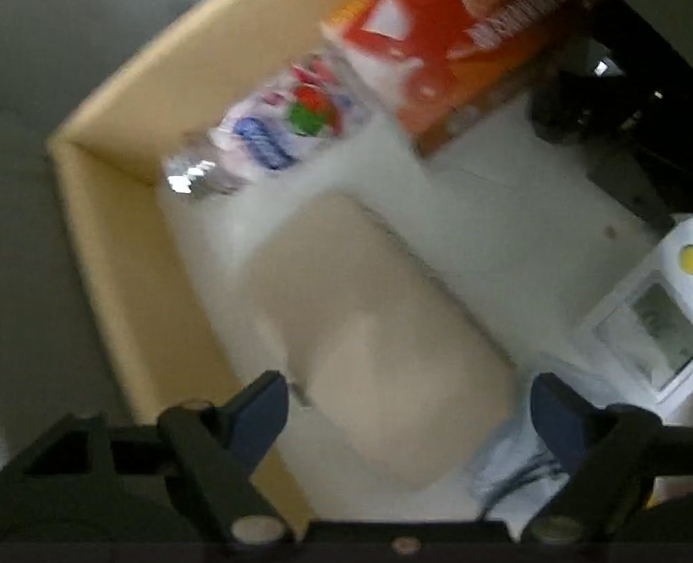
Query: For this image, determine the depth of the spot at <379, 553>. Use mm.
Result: 52 mm
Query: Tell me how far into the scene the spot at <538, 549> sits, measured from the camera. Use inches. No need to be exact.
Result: 2 in
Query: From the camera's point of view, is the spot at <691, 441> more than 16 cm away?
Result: no
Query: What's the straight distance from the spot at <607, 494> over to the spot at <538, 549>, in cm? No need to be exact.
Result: 2 cm
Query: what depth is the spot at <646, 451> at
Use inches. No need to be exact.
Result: 3 in
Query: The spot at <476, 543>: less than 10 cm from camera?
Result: yes
